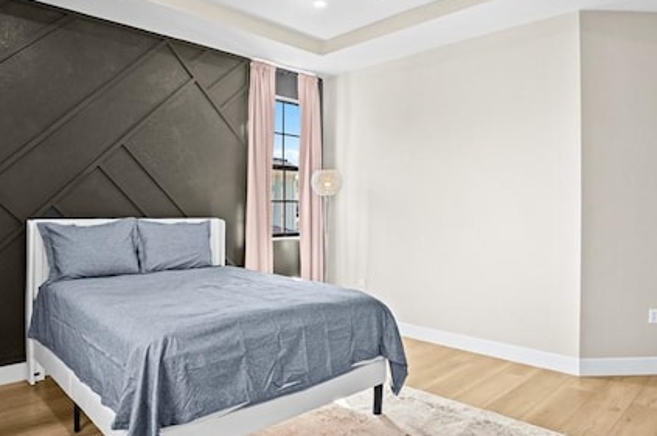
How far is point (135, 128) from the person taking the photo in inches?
165

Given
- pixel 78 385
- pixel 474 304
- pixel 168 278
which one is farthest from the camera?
pixel 474 304

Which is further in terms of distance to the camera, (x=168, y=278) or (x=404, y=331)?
(x=404, y=331)

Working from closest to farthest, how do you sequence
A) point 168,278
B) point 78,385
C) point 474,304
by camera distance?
1. point 78,385
2. point 168,278
3. point 474,304

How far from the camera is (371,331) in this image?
282 cm

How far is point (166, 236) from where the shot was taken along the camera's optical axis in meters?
4.03

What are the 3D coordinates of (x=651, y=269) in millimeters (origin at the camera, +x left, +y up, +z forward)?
(-2527, -398, 3731)

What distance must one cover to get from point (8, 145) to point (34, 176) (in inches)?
10.8

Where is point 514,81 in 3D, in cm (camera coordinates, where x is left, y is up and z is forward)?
(-159, 117, 406)

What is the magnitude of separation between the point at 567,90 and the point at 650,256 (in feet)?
4.76

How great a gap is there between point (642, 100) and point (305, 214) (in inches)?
133

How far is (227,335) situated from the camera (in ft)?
7.24

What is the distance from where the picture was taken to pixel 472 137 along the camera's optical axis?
172 inches

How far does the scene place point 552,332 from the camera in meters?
3.86

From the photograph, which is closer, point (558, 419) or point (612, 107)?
point (558, 419)

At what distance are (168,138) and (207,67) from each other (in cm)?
84

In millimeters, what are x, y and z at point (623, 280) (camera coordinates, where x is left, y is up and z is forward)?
(-2310, -483, 3739)

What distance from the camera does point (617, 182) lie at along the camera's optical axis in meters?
3.71

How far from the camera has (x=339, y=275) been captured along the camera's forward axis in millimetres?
5645

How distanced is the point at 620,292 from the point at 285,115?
3773 mm

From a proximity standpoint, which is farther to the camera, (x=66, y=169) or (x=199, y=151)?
(x=199, y=151)

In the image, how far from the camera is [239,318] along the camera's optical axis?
7.57ft

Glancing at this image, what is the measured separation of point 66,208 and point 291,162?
2.50 metres
